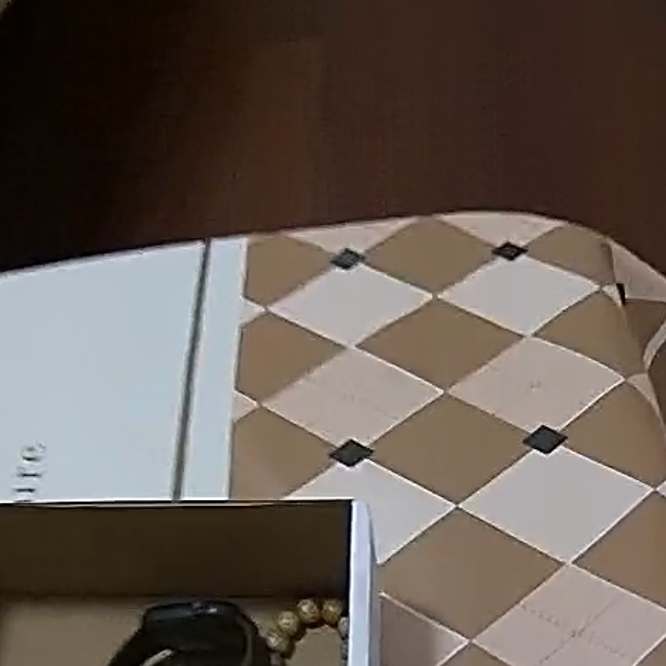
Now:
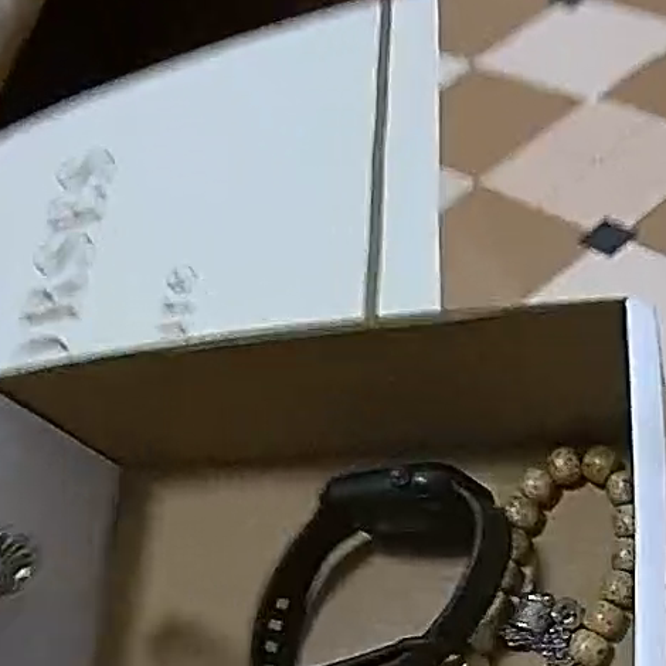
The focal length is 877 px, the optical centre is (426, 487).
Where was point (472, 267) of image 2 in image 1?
[251, 468]
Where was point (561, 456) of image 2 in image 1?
[306, 605]
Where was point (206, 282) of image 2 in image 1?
[52, 457]
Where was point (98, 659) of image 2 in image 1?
out of view
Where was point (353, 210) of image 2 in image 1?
[168, 415]
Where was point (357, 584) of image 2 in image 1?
out of view
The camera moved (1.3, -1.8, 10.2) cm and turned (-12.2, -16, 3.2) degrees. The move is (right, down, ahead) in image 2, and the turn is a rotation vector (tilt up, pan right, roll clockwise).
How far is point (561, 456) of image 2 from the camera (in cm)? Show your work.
Same point in image 1: (306, 605)
Lens distortion: small
Without the rotation = (306, 605) rotated by (12.2, 16, -3.2) degrees = (555, 416)
Disparity in y = 416 - 456 = -40 px
Pixels from centre = 416 - 487 = -71 px
Depth = (focal length × move down - pixels from centre × move ahead) / disparity = (877 × (-1.8) - (-71) × 10.2) / (-40) = (-1578.6 - (-724.2)) / (-40) = -854.4 / (-40) = 21.4 cm
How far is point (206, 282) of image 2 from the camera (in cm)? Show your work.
Same point in image 1: (52, 457)
Lens distortion: too large to triangulate
Estimated depth ≈ 29.6 cm
